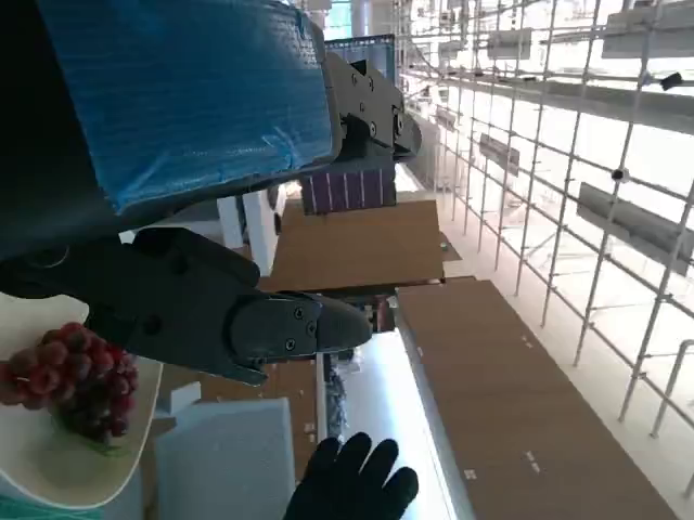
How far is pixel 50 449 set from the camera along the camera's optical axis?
0.335 m

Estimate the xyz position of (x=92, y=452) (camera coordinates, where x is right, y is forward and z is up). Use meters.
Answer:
(-0.219, 0.364, -0.164)

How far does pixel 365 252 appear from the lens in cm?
471.0

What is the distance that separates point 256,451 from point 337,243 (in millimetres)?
3776

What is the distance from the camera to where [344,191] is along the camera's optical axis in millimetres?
1632

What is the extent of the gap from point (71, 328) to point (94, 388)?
63mm

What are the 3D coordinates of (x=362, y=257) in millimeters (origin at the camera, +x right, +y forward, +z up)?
(190, 4713, 61)

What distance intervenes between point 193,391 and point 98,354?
2.499ft

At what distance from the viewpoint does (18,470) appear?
0.306 meters

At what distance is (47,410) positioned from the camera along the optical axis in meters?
0.343

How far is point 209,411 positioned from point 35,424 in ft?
2.987

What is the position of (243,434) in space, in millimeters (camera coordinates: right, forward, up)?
(-281, 1167, -475)

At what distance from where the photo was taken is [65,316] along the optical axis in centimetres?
37.6

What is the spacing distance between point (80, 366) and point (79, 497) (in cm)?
9.7

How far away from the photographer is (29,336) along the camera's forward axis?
1.082 ft

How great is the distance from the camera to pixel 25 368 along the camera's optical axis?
30.3 centimetres

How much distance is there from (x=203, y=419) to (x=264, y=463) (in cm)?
20.7

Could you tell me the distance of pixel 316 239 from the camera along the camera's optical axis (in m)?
4.949
